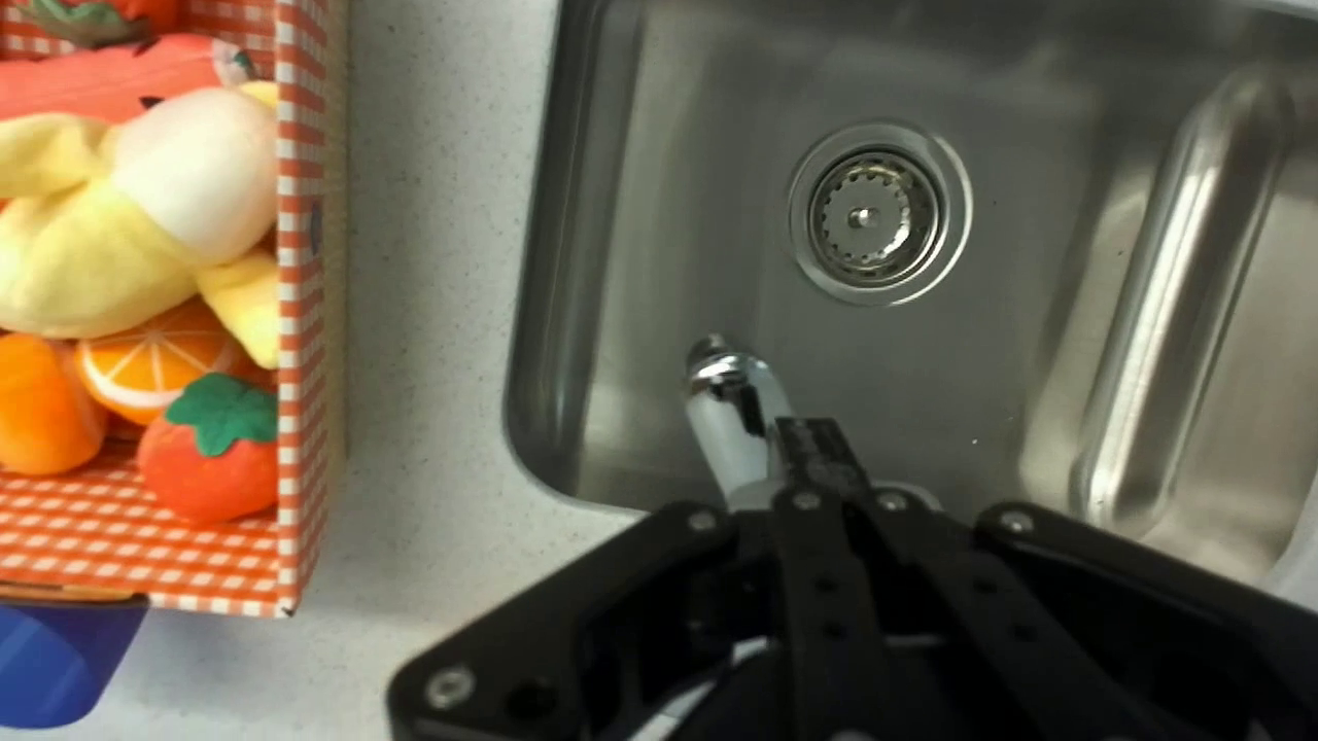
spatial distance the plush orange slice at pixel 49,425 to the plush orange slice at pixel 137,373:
4.0 cm.
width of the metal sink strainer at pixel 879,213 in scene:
11.4 cm.
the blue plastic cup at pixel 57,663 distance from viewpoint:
28.5 cm.
